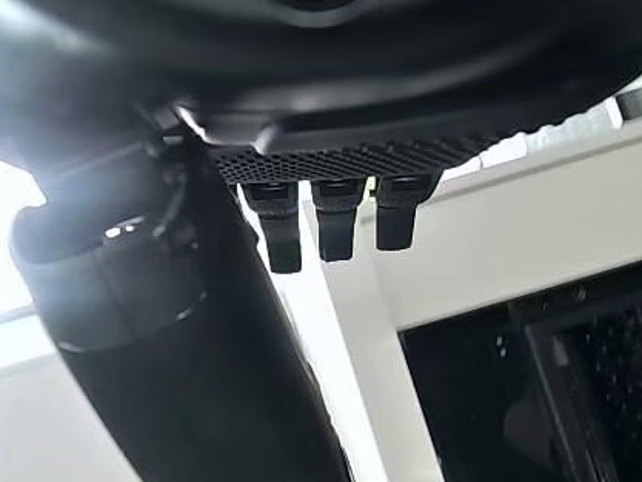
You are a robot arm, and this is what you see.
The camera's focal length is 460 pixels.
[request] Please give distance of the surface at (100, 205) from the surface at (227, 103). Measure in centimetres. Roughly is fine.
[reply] approx 2 centimetres
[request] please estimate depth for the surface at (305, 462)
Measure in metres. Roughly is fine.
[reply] Around 0.08 metres.
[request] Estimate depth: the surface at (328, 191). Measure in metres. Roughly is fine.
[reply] Maybe 0.14 metres.
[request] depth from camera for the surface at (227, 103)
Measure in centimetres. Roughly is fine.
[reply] Roughly 6 centimetres.
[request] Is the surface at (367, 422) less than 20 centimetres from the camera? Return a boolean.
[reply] False
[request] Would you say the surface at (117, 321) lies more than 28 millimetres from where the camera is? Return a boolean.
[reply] True
